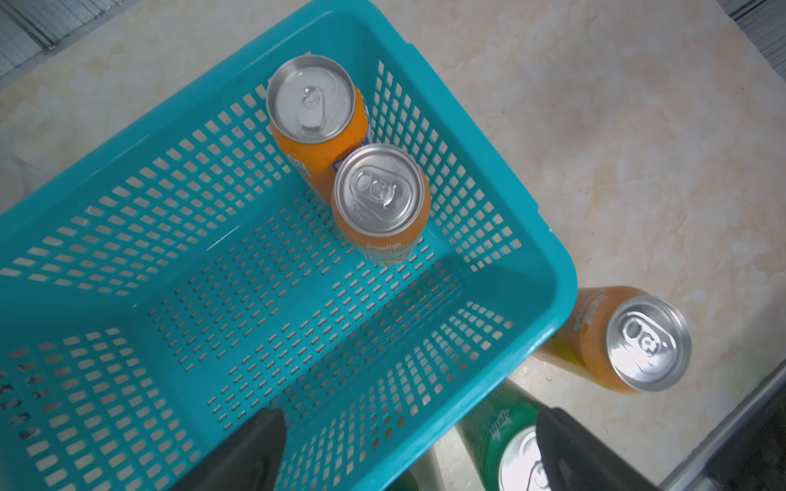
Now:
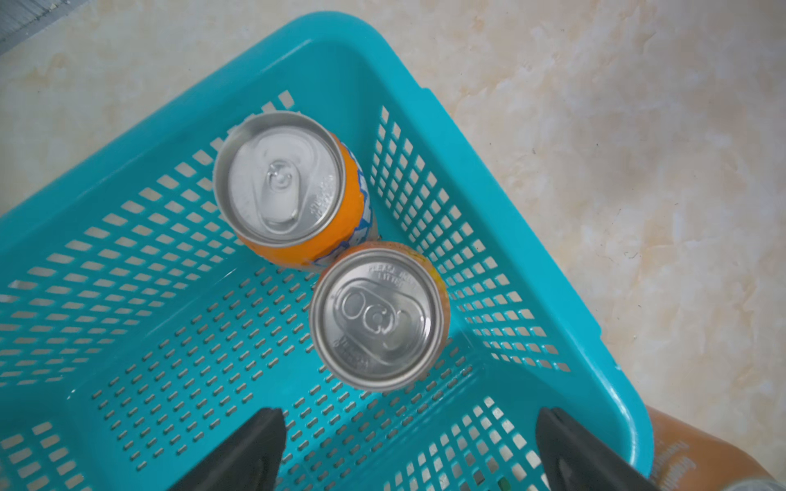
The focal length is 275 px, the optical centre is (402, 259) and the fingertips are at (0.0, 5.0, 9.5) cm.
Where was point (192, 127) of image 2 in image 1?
[246, 73]
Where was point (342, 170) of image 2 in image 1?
[353, 95]
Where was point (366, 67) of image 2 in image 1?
[367, 30]
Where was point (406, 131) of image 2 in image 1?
[397, 77]
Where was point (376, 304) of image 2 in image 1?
[378, 180]
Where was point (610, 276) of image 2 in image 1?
[567, 210]
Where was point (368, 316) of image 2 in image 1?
[373, 189]
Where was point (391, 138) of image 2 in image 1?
[386, 86]
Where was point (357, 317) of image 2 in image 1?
[365, 189]
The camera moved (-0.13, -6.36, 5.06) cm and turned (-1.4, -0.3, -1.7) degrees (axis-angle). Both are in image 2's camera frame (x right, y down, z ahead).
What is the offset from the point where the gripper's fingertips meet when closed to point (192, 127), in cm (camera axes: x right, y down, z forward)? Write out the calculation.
Same point in image 1: (246, 73)
Lens distortion: small, but non-square pixels can throw off triangulation
Depth by eye ≈ 12.9 cm
Right of the camera ≈ -9.9 cm
Down from the camera ≈ -5.8 cm
From the fingertips = (right, down, depth) - fingertips = (-9.9, -5.8, 12.9) - (0.0, 5.0, 9.5) = (-9.9, -10.8, 3.4) cm
Between the fingers? no
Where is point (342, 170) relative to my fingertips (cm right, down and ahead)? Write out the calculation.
Same point in image 1: (353, 95)
Lens distortion: small, but non-square pixels can throw off triangulation
Depth by eye ≈ 11.1 cm
Right of the camera ≈ -2.4 cm
Down from the camera ≈ -3.4 cm
From the fingertips = (right, down, depth) - fingertips = (-2.4, -3.4, 11.1) - (0.0, 5.0, 9.5) = (-2.4, -8.4, 1.6) cm
Between the fingers? no
